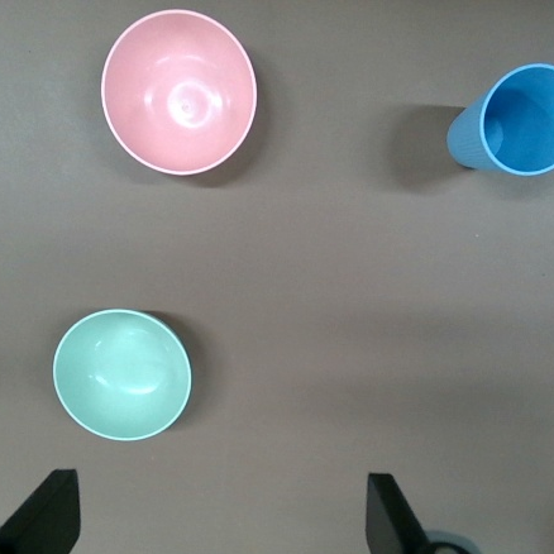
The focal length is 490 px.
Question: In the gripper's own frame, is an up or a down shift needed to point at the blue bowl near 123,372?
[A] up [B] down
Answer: [B]

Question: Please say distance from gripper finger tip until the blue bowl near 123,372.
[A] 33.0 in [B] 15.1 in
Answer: [B]

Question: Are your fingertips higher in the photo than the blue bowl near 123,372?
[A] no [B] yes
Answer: [A]

